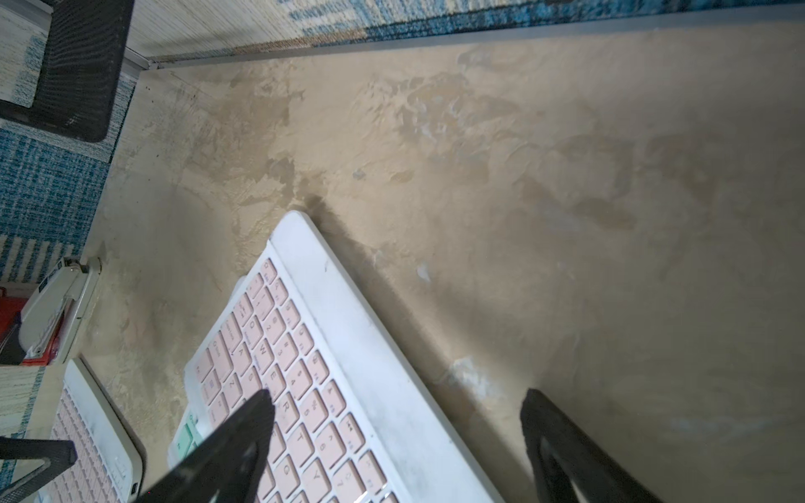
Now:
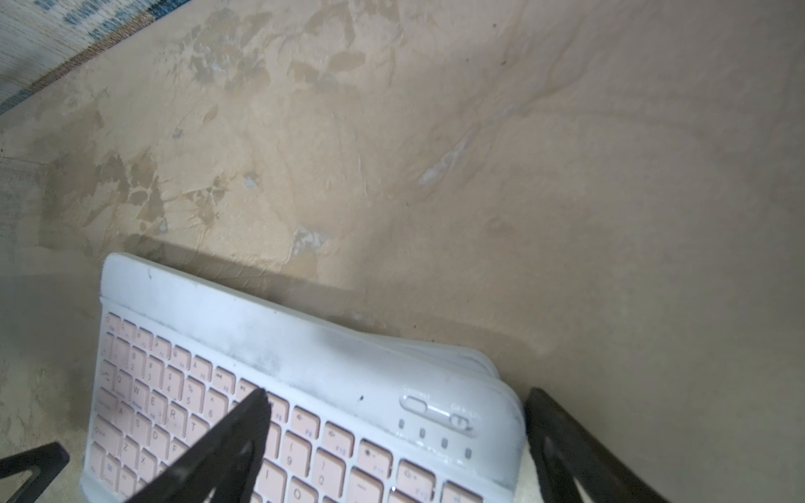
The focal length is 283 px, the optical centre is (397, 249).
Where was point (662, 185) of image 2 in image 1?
out of view
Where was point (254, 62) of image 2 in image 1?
[474, 149]
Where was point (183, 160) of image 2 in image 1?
[356, 205]
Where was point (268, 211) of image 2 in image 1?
[433, 316]
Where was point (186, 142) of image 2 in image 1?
[365, 189]
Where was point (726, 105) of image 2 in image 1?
out of view
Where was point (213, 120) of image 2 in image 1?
[403, 183]
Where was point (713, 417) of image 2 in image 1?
out of view
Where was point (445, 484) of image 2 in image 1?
out of view
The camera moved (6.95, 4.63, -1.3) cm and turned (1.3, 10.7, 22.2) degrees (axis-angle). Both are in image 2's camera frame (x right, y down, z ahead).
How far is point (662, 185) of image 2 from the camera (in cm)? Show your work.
In image 1: out of view, so can't triangulate
Depth: about 8.7 cm
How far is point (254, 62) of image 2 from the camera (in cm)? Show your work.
In image 1: (474, 149)
Lens distortion: small, but non-square pixels can throw off triangulation
Depth: about 15.0 cm
